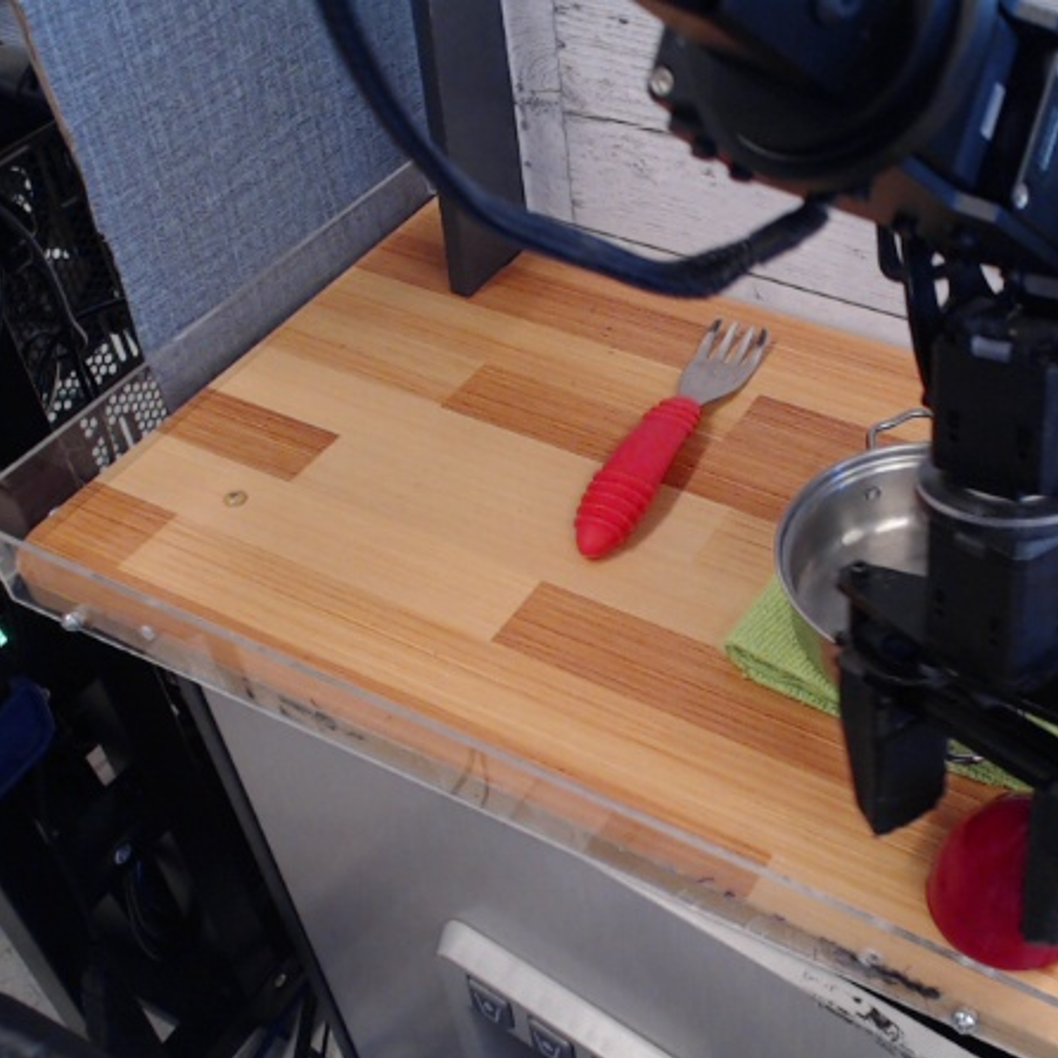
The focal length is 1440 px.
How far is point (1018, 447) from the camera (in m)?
0.292
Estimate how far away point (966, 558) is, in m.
0.312
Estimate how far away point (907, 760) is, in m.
0.371
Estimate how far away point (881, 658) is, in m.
0.356
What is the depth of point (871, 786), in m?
0.366
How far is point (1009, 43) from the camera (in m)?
0.233
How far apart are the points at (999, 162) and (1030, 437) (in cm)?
6.6
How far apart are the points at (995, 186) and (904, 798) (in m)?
0.184
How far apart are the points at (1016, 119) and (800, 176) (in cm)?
4.9
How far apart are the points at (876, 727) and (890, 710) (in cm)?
0.6
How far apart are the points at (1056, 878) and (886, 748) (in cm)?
6.0
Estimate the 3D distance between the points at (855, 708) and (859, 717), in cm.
0.3
